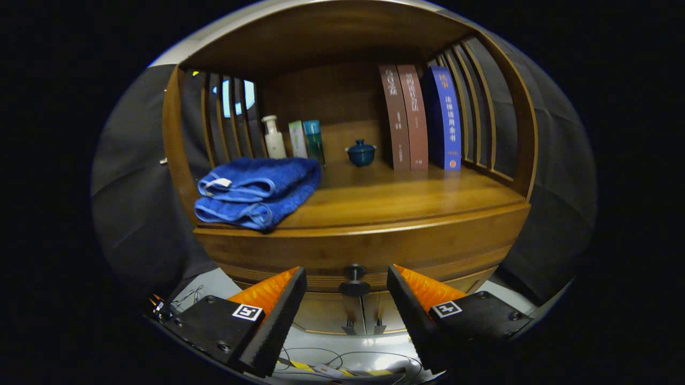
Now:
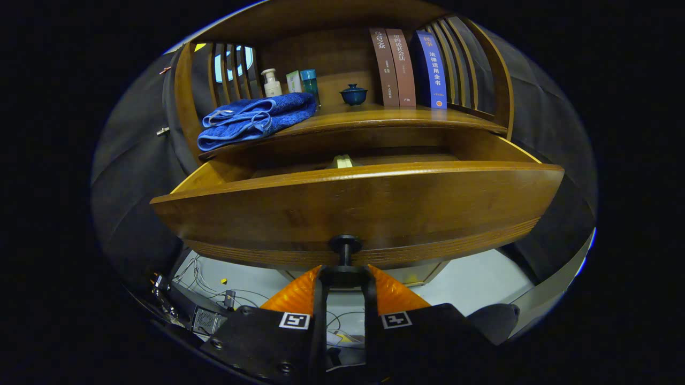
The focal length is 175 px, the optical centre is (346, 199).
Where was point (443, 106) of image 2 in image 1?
[456, 167]
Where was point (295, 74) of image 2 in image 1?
[298, 124]
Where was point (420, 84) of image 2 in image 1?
[433, 137]
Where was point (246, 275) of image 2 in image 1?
hidden
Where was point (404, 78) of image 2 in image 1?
[416, 136]
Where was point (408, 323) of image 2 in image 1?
on the gripper
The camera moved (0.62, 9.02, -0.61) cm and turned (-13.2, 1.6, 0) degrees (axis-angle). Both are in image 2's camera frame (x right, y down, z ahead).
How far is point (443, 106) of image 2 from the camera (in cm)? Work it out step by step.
In image 1: (456, 167)
Lens distortion: too large to triangulate
Depth by eye ≈ 29.6 cm
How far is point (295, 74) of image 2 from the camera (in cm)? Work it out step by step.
In image 1: (298, 124)
Lens distortion: too large to triangulate
Depth by eye ≈ 32.4 cm
